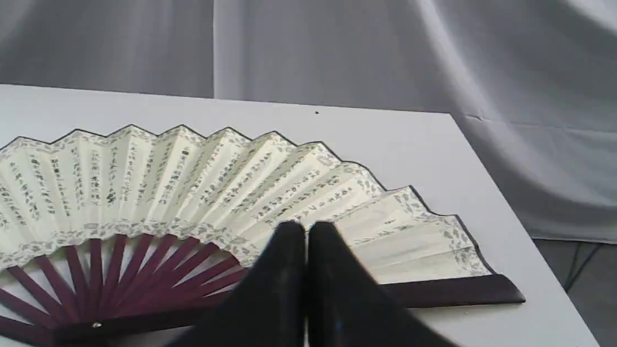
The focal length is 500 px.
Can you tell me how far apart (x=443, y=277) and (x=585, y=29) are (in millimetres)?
1256

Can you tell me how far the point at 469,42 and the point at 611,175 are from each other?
679 millimetres

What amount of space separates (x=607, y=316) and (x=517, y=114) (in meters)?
0.619

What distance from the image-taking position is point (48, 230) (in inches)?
16.65

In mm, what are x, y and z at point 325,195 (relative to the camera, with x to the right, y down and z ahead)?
(16, 21, 488)

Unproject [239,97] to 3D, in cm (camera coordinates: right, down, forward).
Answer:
(-19.5, -21.3, 140.8)

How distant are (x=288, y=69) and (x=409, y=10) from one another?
14.03 inches

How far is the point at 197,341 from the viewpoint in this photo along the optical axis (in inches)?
2.68

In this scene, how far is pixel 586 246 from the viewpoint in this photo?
1.734m

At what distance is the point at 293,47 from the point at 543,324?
1078mm

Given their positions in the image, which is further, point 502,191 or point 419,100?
point 502,191

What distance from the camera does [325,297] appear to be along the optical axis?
83mm

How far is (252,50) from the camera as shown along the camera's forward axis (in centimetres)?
133.9

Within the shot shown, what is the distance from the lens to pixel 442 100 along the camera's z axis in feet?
4.721

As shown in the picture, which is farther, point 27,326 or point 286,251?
point 27,326

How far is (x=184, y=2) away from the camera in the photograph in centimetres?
127.7

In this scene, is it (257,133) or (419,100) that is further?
(419,100)

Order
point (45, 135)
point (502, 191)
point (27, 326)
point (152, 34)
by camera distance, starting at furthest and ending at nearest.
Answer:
1. point (502, 191)
2. point (152, 34)
3. point (45, 135)
4. point (27, 326)

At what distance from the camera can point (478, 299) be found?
0.392 meters

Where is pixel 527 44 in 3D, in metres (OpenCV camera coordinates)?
(0.604, -0.358, 1.384)

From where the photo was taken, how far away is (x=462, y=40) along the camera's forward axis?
1.365m

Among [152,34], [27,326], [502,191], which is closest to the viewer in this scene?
[27,326]

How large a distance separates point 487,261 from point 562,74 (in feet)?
3.957
